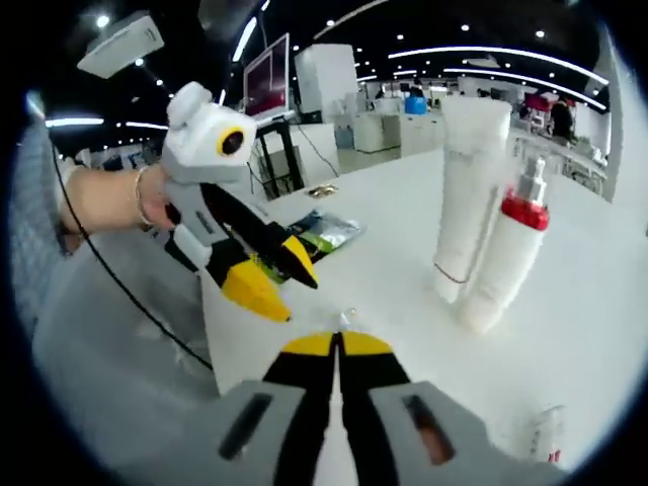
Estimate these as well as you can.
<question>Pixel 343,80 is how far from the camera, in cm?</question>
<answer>353.7 cm</answer>
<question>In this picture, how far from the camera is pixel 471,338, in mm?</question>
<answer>154 mm</answer>
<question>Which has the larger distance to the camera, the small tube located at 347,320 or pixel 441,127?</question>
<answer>pixel 441,127</answer>
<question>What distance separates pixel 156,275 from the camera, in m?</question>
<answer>0.196 m</answer>
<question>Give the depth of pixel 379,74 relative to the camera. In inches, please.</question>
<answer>169.1 in</answer>
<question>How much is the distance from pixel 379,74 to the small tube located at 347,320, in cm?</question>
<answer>612.0 cm</answer>
